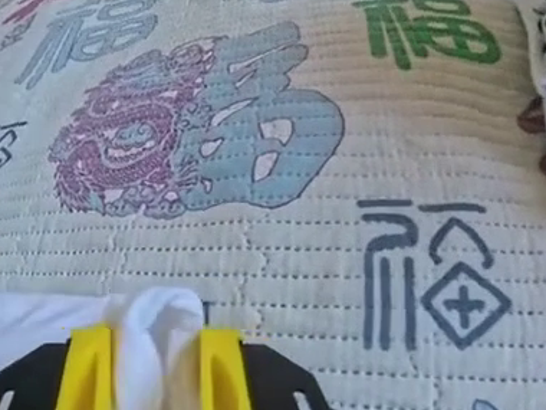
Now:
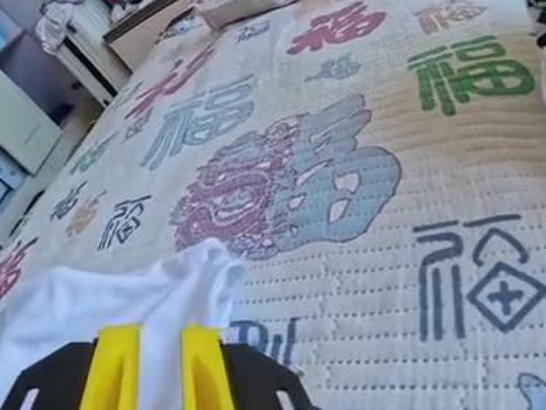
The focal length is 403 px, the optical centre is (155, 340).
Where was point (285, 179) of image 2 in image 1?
[196, 115]
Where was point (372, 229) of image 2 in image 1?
[308, 196]
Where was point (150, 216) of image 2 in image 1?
[24, 147]
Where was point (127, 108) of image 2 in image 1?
[6, 13]
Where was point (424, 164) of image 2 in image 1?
[372, 122]
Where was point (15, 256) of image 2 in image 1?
out of view
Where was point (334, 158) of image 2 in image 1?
[259, 97]
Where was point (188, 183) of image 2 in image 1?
[74, 108]
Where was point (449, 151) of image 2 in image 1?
[402, 112]
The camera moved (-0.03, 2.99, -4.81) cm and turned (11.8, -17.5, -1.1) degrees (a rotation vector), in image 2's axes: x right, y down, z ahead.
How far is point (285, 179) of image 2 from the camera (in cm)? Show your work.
Match in image 1: (196, 115)
Lens distortion: too large to triangulate
Depth ~ 25.9 cm
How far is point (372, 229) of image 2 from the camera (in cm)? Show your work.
Match in image 1: (308, 196)
Lens distortion: too large to triangulate
Depth ~ 19.4 cm
